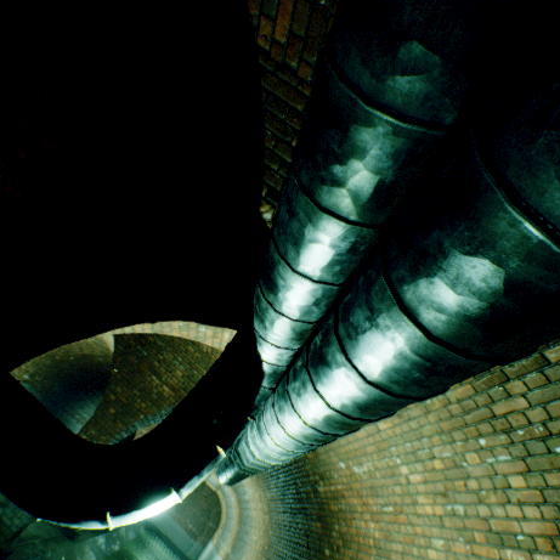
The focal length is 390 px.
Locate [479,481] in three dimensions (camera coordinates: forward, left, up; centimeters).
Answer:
(290, -151, -154)

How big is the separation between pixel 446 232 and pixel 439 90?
0.44 metres

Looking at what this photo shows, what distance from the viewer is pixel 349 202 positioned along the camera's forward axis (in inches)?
62.8

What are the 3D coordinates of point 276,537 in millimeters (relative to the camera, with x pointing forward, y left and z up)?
(9510, 93, -6573)

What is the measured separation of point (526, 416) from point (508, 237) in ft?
6.72

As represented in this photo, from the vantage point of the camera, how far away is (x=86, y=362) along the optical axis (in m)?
14.4

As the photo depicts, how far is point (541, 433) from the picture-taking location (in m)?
2.34

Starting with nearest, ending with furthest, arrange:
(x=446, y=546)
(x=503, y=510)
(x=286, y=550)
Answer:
(x=503, y=510)
(x=446, y=546)
(x=286, y=550)

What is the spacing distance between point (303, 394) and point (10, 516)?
688 cm

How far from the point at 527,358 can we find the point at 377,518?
10.8 ft

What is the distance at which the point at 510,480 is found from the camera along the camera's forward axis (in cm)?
262

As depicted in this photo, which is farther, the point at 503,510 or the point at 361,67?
the point at 503,510

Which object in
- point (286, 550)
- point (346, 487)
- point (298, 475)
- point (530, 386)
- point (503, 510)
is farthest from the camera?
point (286, 550)

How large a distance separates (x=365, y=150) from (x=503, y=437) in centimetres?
230

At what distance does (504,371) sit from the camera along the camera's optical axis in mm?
2425

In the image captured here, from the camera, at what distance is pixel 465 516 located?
3.08m

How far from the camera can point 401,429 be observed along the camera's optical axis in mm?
3653

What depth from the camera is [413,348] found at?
51.8 inches

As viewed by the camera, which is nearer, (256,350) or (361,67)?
(361,67)

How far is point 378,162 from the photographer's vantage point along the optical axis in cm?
141

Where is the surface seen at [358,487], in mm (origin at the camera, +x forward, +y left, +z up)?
(4897, -1021, -2696)

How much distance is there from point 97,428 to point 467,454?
6513mm

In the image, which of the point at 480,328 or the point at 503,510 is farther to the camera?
the point at 503,510
